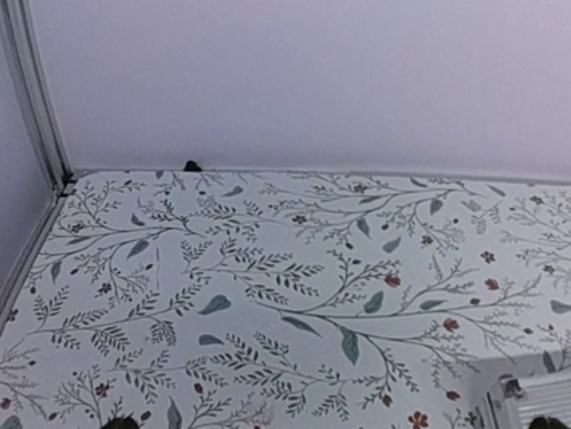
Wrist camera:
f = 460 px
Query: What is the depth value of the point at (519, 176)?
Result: 58.0 cm
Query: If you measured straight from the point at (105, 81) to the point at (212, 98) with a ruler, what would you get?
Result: 13.8 cm
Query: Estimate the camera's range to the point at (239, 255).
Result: 47.1 cm
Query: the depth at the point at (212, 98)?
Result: 53.4 cm
